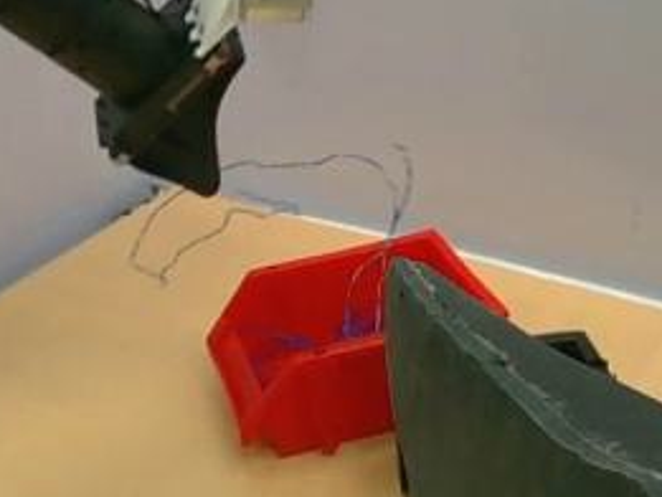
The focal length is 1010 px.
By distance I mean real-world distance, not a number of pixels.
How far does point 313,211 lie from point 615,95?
32.4 centimetres

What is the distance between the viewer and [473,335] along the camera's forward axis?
11.6 centimetres

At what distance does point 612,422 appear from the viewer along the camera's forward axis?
9.3 cm

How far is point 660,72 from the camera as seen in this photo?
0.694 m

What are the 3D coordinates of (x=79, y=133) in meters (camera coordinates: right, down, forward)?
(-0.246, -0.113, 0.959)

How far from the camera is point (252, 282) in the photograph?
73.0 centimetres

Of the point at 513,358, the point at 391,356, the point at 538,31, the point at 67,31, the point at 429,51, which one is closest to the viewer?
the point at 513,358

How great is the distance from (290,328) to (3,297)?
0.938ft

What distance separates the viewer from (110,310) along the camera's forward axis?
2.735 feet

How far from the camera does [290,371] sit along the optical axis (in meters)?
0.613

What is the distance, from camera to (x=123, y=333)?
800mm

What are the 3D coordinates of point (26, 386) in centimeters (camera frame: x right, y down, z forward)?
(-23.0, 10.5, 74.4)

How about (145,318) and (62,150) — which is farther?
(62,150)

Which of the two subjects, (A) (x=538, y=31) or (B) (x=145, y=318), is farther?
(B) (x=145, y=318)

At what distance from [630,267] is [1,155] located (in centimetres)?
53.9

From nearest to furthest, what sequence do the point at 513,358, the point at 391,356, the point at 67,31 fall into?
the point at 513,358
the point at 391,356
the point at 67,31

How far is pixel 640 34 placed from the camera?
2.258 ft

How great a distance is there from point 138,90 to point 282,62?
1.154 feet

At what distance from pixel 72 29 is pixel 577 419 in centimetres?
46.2

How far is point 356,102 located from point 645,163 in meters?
0.241

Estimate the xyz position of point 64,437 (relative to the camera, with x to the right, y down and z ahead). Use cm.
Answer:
(-18.5, 13.1, 68.8)

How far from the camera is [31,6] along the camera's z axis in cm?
49.0

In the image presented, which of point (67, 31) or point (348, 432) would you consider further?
point (348, 432)
